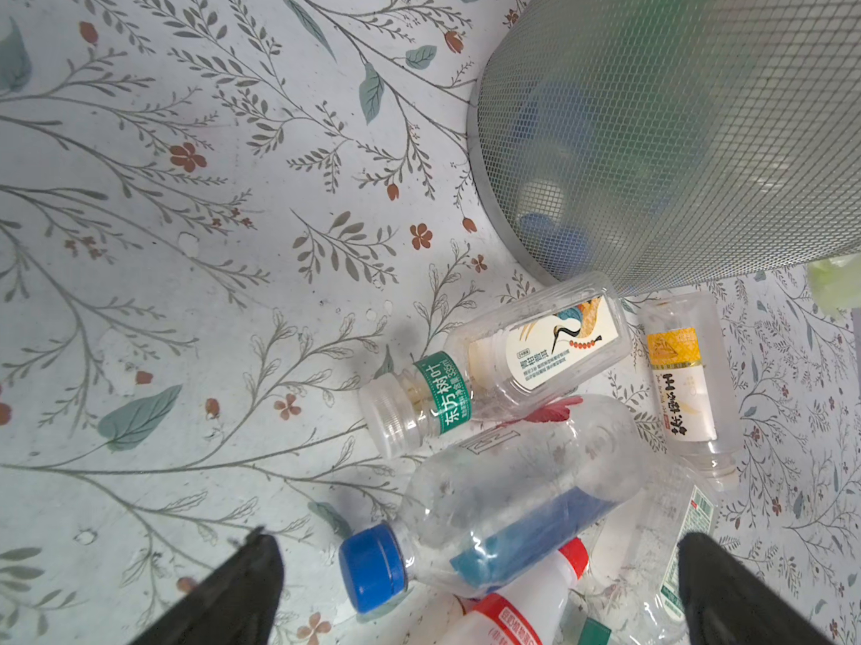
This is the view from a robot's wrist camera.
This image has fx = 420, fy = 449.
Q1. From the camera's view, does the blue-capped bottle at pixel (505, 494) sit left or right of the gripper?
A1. Right.

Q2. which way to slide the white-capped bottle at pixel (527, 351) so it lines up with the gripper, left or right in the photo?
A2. Left.

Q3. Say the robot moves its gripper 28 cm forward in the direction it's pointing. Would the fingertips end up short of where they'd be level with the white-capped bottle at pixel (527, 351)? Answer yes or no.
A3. No.

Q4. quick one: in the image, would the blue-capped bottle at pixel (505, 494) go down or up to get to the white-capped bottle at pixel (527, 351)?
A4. Up.

